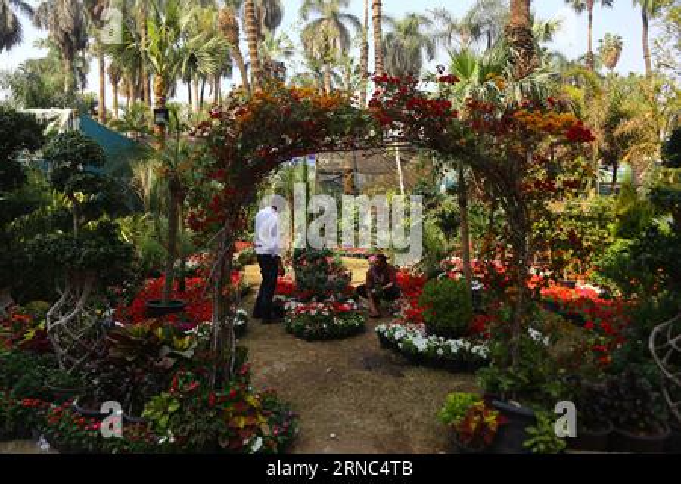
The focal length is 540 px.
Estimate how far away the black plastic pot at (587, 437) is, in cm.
389.1
